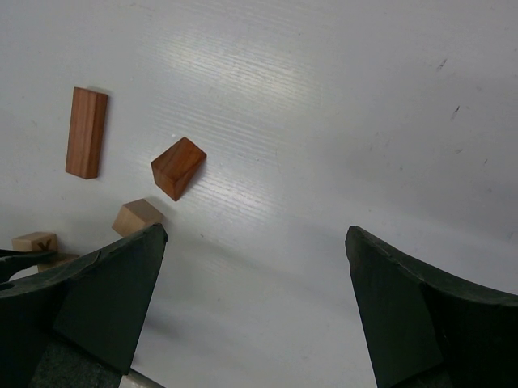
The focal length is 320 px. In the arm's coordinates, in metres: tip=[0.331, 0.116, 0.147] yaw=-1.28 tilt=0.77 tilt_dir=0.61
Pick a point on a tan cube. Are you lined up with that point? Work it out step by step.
Tan cube: pixel (137, 214)
Where the gripper would land, going straight down: (306, 190)
Error right in the image ≈ -0.155 m
Error up in the image ≈ -0.026 m
Image right, in the arm's axes = (cos(yaw), sin(yaw)) = (cos(-1.28), sin(-1.28)) = (0.287, -0.958)
Image up, in the arm's axes = (-sin(yaw), cos(yaw)) = (0.958, 0.287)
Move = error right × image right + error up × image up = -0.155 × (0.287, -0.958) + (-0.026) × (0.958, 0.287) = (-0.069, 0.141) m
Target = tip + move = (0.331, 0.116) + (-0.069, 0.141) = (0.262, 0.257) m
Length of the move = √((-0.069)² + 0.141²) = 0.157 m
Lined up (within 0.02 m)? 0.157 ≥ 0.02, so no
